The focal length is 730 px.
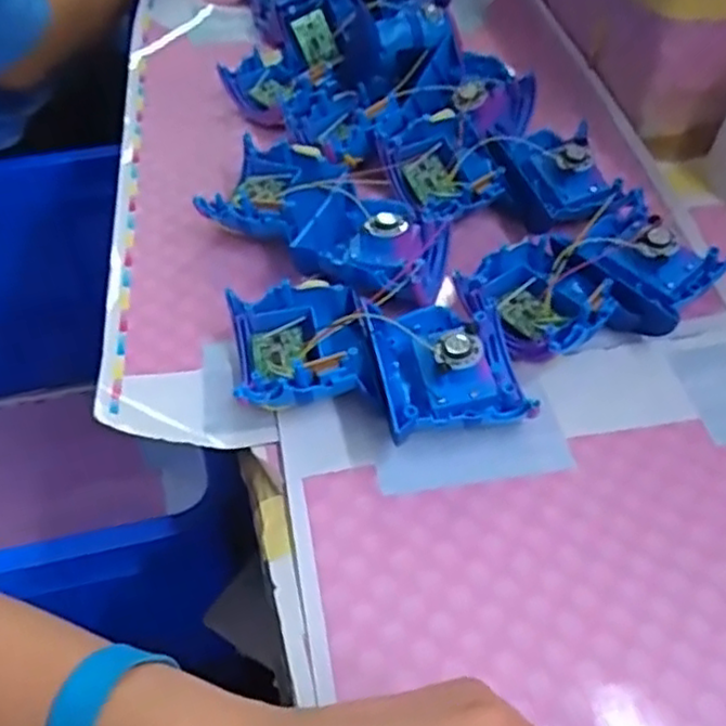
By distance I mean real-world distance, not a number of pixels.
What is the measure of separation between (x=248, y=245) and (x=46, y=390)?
0.60m

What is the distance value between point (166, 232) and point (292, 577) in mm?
288

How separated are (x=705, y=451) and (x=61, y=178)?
0.68 m

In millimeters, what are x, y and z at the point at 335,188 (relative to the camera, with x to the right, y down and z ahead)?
(-19, -120, 505)

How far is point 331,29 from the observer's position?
0.68m

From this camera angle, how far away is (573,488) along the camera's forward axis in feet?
1.30

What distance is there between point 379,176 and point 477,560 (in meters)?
0.28

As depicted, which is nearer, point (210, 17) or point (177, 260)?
point (177, 260)

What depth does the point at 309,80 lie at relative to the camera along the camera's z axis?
0.60 m

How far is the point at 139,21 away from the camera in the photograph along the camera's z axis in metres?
0.72

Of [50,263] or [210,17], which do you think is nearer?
[210,17]

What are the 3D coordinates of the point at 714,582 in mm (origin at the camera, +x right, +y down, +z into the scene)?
(173, 108, 362)

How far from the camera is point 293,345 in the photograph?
1.421 ft

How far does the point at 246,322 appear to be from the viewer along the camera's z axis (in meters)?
0.44

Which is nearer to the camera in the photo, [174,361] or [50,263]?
[174,361]

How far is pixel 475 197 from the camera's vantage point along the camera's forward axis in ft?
1.68

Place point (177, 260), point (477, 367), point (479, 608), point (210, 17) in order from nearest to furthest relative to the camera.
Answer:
point (479, 608)
point (477, 367)
point (177, 260)
point (210, 17)

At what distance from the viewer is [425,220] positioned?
49.7 centimetres

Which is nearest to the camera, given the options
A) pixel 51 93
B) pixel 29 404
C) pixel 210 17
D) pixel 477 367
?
pixel 477 367

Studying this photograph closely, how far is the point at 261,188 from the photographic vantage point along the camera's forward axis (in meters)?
0.53

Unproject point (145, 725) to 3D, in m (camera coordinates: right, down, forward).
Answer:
(-0.070, 0.116, 0.236)

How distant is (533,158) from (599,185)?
5.4cm

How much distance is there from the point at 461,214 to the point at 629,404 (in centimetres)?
17.5
